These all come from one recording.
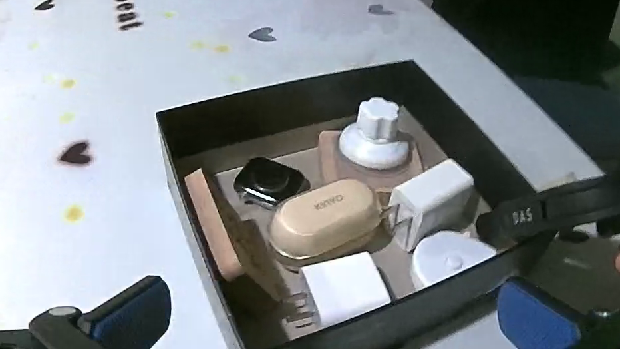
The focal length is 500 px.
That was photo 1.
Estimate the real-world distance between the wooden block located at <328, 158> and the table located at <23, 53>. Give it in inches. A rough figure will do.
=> About 14 in apart.
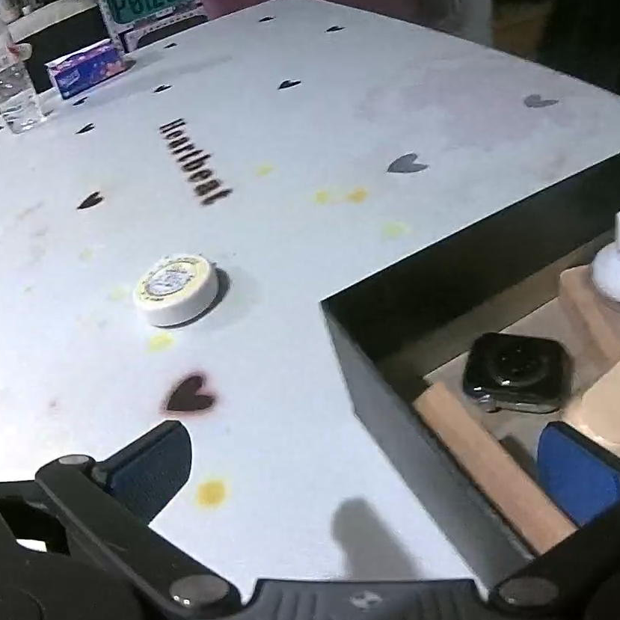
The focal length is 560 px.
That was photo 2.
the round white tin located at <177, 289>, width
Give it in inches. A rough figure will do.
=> Something like 2 in.
